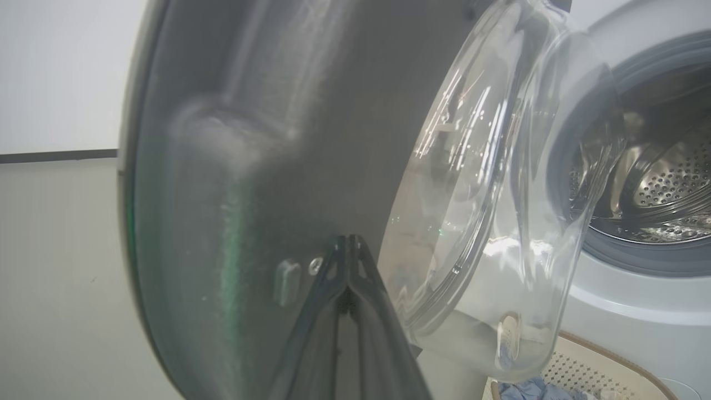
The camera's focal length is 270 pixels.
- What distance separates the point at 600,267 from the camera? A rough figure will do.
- 43 cm
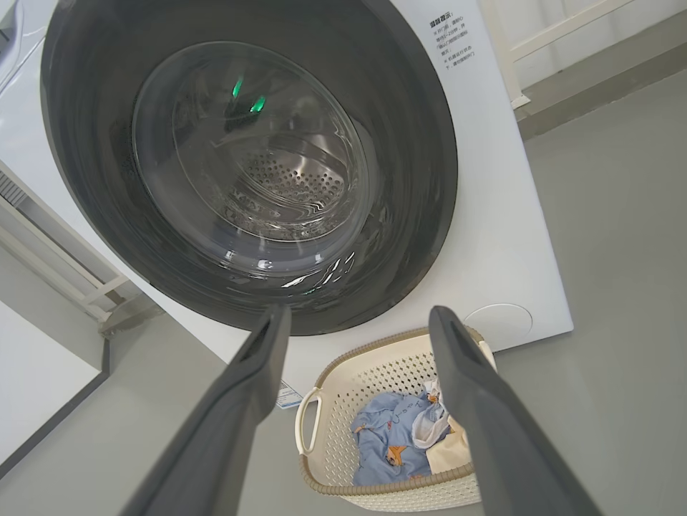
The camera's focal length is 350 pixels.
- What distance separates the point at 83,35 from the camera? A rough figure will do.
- 33 cm
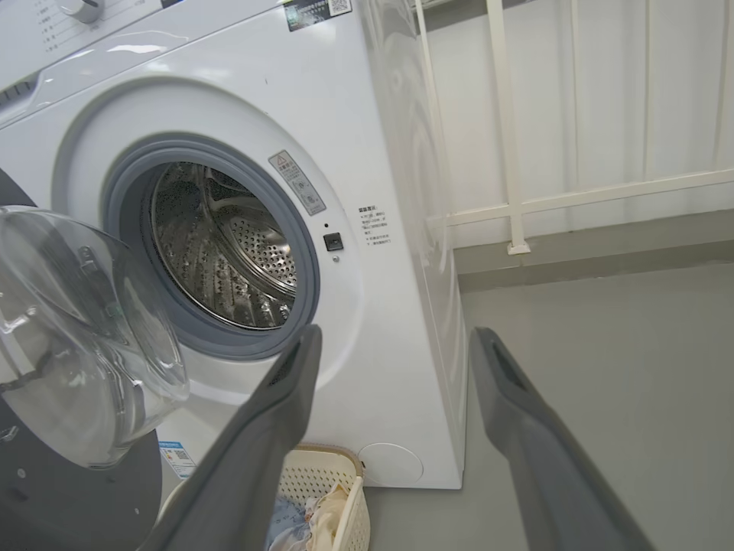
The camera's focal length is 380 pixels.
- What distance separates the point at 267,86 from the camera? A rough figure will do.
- 39 cm
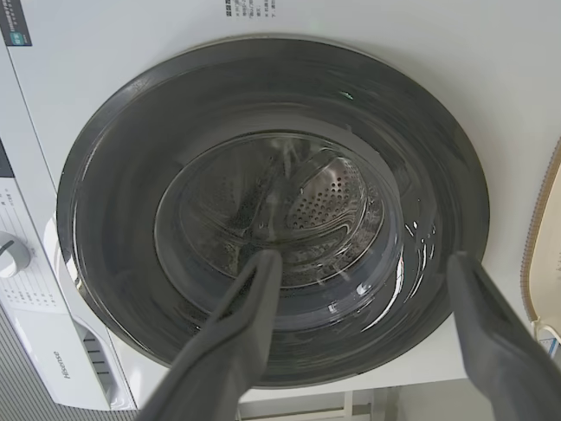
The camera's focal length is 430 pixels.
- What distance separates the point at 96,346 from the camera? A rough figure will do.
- 61 cm
